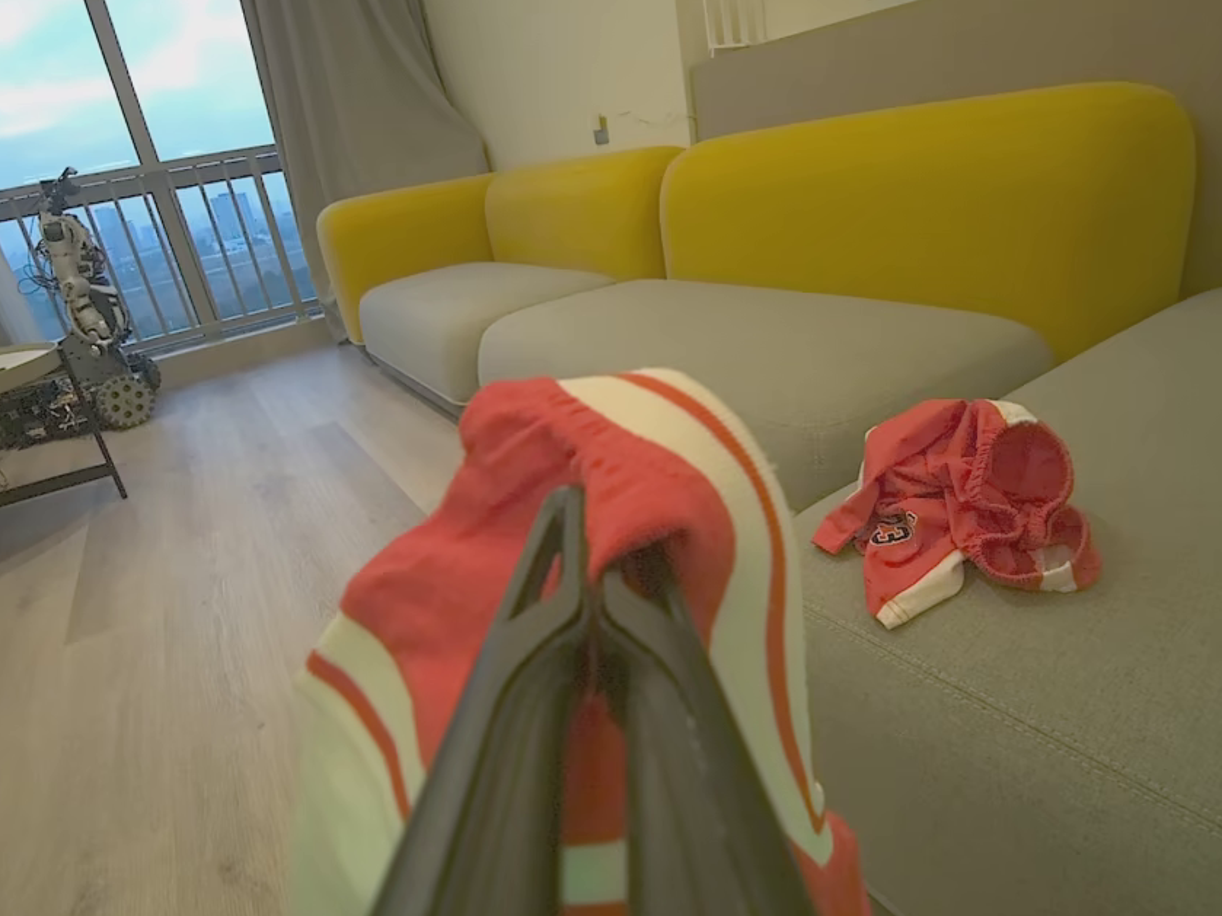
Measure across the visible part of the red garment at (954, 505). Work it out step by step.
Actual span ≈ 19.6 cm
Endpoints: (816, 533), (1073, 481)
Span in the image = √((1073 − 816)² + (533 − 481)²) = 262 px
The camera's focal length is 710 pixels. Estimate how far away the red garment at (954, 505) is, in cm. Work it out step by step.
Depth = focal length × actual span / span in the image = 710 × 19.6 / 262 = 53.1 cm
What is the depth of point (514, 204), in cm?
267.6
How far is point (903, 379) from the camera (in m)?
0.956
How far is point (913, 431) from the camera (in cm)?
56.4
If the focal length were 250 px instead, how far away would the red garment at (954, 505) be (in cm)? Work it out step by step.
Depth = focal length × actual span / span in the image = 250 × 19.6 / 262 = 18.7 cm
